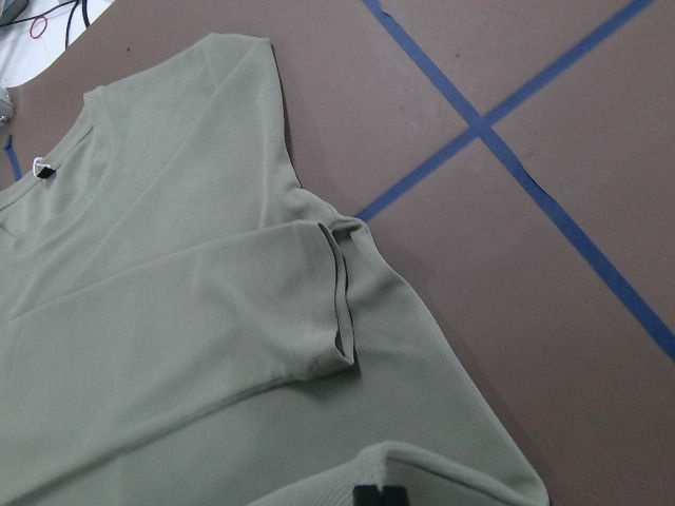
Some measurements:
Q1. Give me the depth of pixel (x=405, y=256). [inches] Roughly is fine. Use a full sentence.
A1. The depth of pixel (x=405, y=256) is 13 in.

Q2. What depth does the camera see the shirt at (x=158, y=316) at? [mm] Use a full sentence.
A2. The estimated depth of the shirt at (x=158, y=316) from the camera is 405 mm.

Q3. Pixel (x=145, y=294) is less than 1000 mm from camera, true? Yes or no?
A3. yes

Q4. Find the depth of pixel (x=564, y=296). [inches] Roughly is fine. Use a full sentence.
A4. Looking through the camera, pixel (x=564, y=296) is about 11 in away.

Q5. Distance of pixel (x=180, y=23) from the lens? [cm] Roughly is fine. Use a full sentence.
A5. Pixel (x=180, y=23) lies at roughly 49 cm from the camera.

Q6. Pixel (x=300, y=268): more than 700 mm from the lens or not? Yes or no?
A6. no

